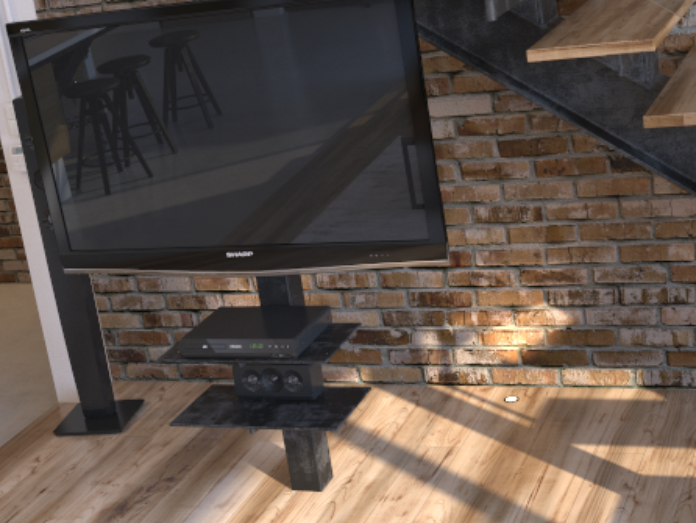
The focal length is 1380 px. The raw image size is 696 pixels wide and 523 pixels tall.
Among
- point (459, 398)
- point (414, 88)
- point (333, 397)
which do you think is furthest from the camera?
point (459, 398)

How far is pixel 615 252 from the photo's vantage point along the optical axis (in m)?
4.47

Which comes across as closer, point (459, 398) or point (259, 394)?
point (259, 394)

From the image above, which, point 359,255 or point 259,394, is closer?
point 359,255

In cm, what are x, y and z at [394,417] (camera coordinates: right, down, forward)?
(15, 52, 464)

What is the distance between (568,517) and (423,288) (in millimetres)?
1146

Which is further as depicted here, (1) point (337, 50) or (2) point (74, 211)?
(2) point (74, 211)

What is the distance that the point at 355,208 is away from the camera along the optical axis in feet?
12.1

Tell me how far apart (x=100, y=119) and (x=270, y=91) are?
54 centimetres

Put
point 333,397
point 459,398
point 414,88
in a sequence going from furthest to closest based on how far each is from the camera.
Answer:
1. point 459,398
2. point 333,397
3. point 414,88

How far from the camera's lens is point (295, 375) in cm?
395

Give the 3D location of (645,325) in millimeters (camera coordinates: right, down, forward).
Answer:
(950, 205, 4509)

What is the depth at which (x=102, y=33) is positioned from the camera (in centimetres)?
376

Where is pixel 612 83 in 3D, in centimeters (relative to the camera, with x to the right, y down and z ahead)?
(72, -48, 382)

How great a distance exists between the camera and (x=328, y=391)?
4.02 metres

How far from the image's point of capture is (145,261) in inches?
156

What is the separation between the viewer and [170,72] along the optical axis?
3.73m

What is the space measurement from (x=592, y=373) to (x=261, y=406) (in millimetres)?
1242

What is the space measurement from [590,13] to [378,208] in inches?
32.1

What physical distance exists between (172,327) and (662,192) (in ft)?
6.16

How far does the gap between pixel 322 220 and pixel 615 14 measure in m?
0.96

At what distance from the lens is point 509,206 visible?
454 cm

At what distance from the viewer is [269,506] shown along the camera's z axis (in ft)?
13.6
